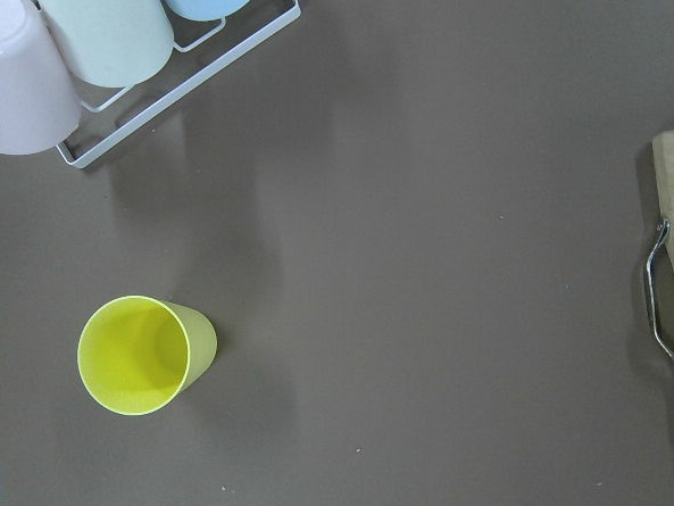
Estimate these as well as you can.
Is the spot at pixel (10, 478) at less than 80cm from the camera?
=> yes
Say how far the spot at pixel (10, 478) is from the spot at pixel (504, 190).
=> about 45.6cm
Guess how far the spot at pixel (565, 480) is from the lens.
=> about 37.8cm
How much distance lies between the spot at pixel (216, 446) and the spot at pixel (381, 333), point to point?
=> about 15.5cm
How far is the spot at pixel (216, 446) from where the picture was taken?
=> about 40.8cm
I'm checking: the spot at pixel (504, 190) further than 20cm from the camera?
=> yes
